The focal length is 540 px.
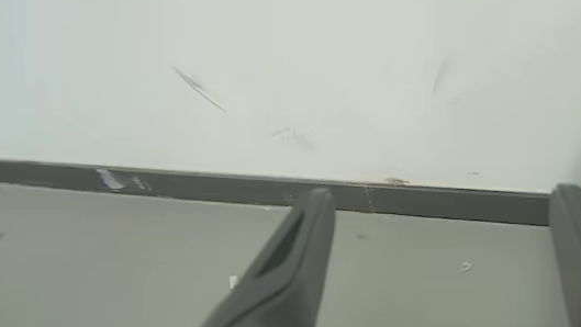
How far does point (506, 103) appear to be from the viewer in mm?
436

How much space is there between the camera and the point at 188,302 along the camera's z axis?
0.601 m

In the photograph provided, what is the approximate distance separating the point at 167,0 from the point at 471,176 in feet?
1.031

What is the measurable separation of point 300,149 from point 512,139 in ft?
0.721

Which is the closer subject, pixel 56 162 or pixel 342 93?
pixel 342 93

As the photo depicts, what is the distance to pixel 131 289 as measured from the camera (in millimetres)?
640

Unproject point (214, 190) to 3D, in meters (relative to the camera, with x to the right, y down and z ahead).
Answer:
(-0.085, 0.032, 0.689)

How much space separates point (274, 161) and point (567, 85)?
0.319 meters

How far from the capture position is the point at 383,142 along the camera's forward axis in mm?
527

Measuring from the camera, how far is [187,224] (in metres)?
0.689

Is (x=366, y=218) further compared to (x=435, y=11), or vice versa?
(x=366, y=218)

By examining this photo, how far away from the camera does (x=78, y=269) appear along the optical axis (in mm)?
688

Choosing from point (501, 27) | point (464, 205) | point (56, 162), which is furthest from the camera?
point (56, 162)

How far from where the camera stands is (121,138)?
27.22 inches

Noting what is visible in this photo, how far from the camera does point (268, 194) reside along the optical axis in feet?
2.141

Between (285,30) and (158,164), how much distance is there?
0.287 meters

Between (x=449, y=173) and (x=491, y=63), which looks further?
(x=449, y=173)

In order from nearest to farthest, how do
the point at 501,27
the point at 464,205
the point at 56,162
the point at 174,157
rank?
the point at 501,27, the point at 464,205, the point at 174,157, the point at 56,162

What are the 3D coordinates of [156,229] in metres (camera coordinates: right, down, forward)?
(-0.153, 0.079, 0.700)

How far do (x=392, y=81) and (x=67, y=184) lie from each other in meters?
0.511

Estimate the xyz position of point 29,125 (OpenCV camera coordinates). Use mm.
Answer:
(-308, -45, 749)

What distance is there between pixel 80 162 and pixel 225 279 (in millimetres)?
277

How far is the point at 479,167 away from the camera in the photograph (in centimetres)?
49.9
